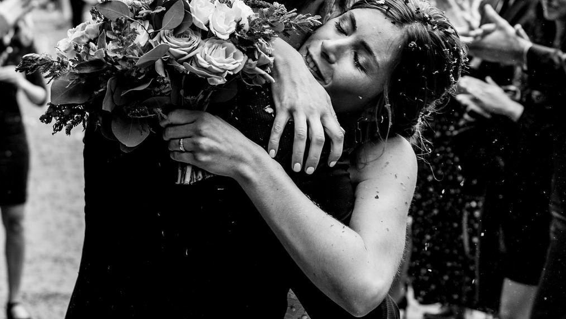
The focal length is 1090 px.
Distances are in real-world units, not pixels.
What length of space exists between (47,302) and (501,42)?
333 cm

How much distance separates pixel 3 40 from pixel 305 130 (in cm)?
333

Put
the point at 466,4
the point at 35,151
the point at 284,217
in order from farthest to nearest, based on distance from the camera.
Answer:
the point at 35,151 > the point at 466,4 > the point at 284,217

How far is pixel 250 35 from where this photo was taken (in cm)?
212

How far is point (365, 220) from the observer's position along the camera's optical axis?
2.27 m

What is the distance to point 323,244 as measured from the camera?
81.9 inches

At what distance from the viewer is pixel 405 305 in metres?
6.25

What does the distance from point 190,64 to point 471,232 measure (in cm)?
350

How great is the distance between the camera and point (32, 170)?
8902mm

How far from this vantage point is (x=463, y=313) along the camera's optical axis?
5.78m

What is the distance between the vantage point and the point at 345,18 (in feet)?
7.98

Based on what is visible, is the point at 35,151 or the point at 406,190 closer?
the point at 406,190

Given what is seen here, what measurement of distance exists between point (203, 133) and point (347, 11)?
56cm

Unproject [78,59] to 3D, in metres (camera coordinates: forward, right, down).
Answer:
(2.14, -0.41, -0.20)

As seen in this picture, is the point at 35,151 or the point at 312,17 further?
the point at 35,151

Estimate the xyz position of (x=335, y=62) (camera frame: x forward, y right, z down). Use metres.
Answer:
(2.40, 0.11, -0.21)

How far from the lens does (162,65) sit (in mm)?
2035

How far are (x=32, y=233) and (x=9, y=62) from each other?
6.73ft

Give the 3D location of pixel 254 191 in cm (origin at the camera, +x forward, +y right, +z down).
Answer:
(206, -5, 6)

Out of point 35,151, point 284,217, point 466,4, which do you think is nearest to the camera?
point 284,217

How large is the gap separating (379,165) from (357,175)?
0.05 meters

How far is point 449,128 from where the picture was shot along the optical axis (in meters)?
5.09
